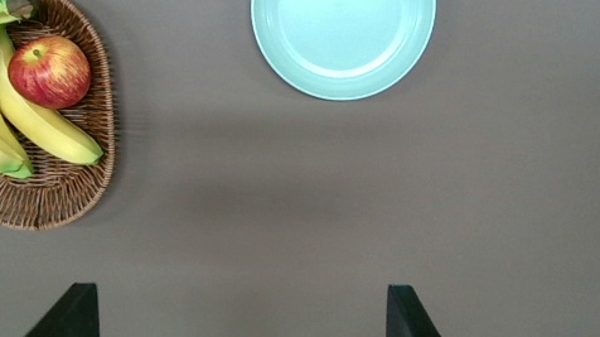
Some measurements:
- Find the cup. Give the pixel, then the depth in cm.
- I can't spot any cup.
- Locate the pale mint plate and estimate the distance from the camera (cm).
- column 342, row 3, 53.8 cm
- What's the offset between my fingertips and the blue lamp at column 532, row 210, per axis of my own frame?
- I don't see a blue lamp.
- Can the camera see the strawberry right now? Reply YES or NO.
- NO.
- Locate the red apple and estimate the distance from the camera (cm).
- column 51, row 71, 48.7 cm
